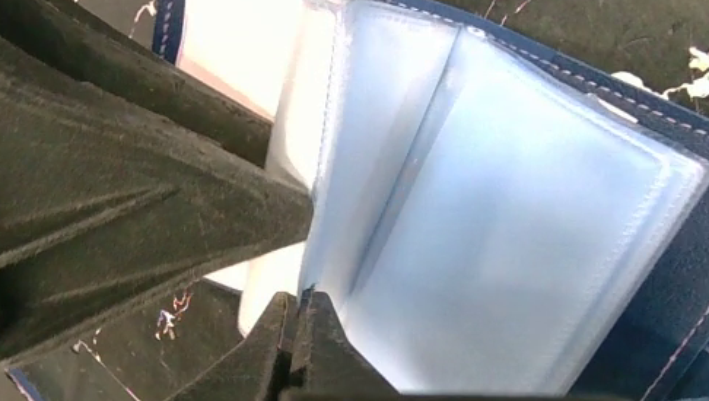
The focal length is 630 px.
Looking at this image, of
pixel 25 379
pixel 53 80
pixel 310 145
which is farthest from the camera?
pixel 25 379

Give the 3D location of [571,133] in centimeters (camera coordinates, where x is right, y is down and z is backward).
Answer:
(4.3, -1.3, -12.9)

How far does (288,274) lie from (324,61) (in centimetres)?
5.0

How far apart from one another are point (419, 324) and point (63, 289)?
0.081m

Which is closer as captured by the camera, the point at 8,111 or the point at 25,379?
the point at 8,111

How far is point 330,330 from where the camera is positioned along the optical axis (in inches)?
4.45

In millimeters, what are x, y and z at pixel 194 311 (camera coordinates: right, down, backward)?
(-62, 43, -243)

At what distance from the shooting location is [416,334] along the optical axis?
0.150m

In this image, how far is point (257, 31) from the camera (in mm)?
142

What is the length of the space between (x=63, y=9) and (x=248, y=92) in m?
0.044

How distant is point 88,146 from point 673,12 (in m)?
0.122

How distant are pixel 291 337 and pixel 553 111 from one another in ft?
0.226

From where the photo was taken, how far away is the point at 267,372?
91 millimetres

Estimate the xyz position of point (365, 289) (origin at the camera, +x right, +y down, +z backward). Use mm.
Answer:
(2, 21, -150)

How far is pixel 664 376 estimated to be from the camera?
14.1 centimetres

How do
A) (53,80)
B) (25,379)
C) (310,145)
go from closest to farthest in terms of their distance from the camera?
(53,80) → (310,145) → (25,379)

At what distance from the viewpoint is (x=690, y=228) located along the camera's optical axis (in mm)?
135

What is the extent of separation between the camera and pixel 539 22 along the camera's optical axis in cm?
15.1

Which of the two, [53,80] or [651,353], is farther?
[651,353]

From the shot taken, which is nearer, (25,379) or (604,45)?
(604,45)

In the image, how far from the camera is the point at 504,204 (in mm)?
137

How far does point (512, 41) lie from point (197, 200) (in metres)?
0.080

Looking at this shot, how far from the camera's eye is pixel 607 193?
129 millimetres
